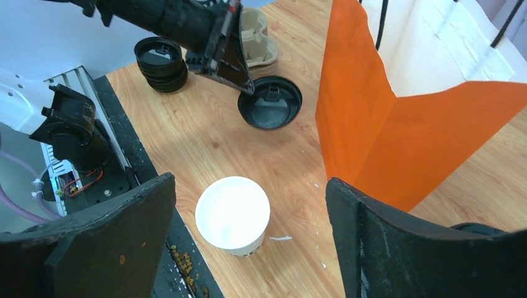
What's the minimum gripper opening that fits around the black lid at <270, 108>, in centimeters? Approximately 8.7 cm.
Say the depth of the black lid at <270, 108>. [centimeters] The black lid at <270, 108> sits about 38.2 cm away.
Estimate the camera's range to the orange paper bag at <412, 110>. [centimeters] That's 20.5 cm.
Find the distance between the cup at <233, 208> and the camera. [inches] The cup at <233, 208> sits about 15.6 in away.
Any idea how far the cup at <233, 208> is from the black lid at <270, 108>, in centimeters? approx 15.7 cm
